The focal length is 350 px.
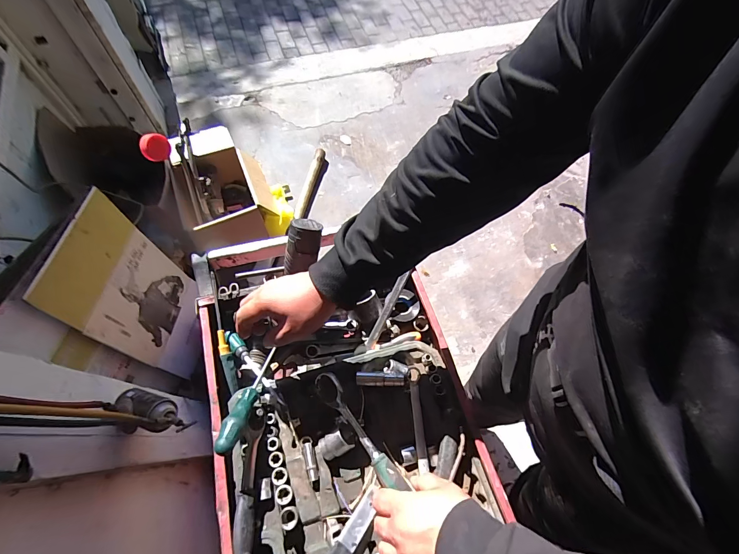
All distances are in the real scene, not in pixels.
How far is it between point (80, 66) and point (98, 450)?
1407 millimetres

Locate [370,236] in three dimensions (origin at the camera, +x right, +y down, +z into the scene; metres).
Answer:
(0.001, -0.048, 0.412)

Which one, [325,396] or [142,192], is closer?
[325,396]

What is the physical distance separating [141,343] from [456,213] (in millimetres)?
1067

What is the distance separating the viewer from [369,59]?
7.127 feet

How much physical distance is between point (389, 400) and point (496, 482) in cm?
18.5

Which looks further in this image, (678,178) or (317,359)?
(317,359)

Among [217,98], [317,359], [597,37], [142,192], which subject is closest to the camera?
[597,37]

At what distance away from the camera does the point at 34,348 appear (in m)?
0.77

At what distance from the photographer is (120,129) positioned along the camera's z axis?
4.419ft

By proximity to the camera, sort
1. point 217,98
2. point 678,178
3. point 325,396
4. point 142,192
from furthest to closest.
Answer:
point 217,98 → point 142,192 → point 325,396 → point 678,178

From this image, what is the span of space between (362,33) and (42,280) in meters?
2.50

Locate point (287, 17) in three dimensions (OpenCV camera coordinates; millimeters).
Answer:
(-555, -1763, 2350)

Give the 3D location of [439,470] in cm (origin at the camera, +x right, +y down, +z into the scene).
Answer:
(9.9, 27.5, 49.0)

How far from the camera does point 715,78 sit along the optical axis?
0.548 ft

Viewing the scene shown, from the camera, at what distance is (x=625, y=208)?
0.21 meters

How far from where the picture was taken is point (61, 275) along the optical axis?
0.80m

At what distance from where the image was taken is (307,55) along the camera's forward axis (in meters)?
2.18

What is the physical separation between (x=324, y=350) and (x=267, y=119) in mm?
1606

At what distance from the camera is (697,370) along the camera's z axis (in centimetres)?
20.4

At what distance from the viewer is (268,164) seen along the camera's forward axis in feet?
5.61

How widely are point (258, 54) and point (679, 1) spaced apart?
2491mm

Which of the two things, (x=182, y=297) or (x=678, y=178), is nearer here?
(x=678, y=178)
